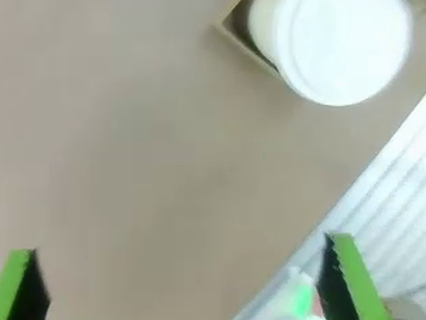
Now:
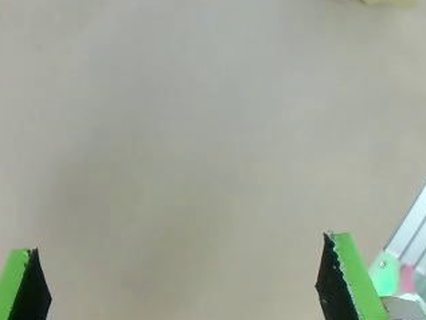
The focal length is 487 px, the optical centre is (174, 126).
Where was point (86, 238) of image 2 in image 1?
[21, 231]
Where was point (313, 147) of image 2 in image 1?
[210, 186]
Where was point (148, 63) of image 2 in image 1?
[79, 104]
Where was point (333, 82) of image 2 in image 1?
[234, 136]
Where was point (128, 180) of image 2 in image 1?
[56, 192]
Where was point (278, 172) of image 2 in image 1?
[178, 203]
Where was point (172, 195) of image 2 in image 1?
[90, 208]
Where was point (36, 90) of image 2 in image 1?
out of view
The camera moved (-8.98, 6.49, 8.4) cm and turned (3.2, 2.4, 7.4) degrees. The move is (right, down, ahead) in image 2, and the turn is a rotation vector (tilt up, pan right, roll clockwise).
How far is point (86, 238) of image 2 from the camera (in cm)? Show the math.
In image 1: (21, 231)
Lens distortion: too large to triangulate
Depth ≈ 38.6 cm
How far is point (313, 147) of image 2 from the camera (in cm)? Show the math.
In image 1: (210, 186)
Lens distortion: too large to triangulate
Depth ≈ 39.1 cm
